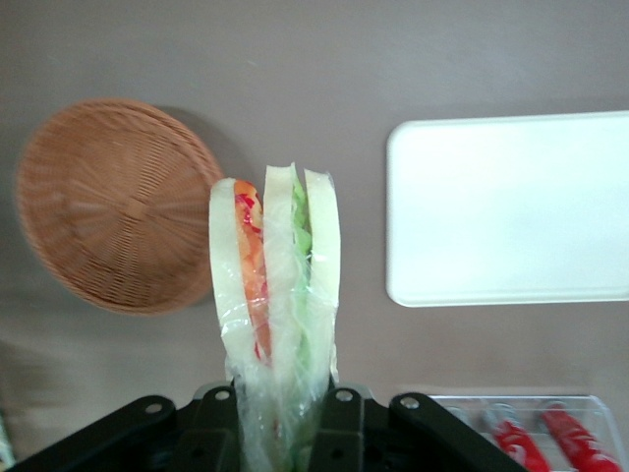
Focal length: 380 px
Input: distance camera the basket @ column 114, row 202
Report lengths in centimetres. Reply in plain English.
Output: The distance from the camera to the basket @ column 114, row 202 is 54.1 cm.
Input: In this picture, how far from the camera is the sandwich @ column 275, row 295 (centimetres)? Reply in plain English.
Output: From the lens, the sandwich @ column 275, row 295 is about 12.9 cm away.
Input: Need depth of point column 291, row 173 from the camera. Report lengths in centimetres. Reply in plain English.
Output: Measured from the camera, point column 291, row 173 is 16.1 cm away.
Input: Please report the distance between the lens and point column 468, row 444. Report lengths in centimetres. Reply in plain English.
Output: From the look of it, point column 468, row 444 is 9.3 cm from the camera.
Input: How far back from the lens is point column 315, row 412 (centimetres)? Reply in plain English.
Output: Measured from the camera, point column 315, row 412 is 11.9 cm away.
Input: Where along the depth axis is point column 23, row 351, counting from the camera (centimetres)? Reply in plain English.
Output: From the viewpoint of this photo, point column 23, row 351 is 63.9 cm away.
Input: which one is more distant point column 367, row 417 or point column 611, row 146
Reply in plain English.
Output: Of point column 367, row 417 and point column 611, row 146, the one sitting further away is point column 611, row 146.
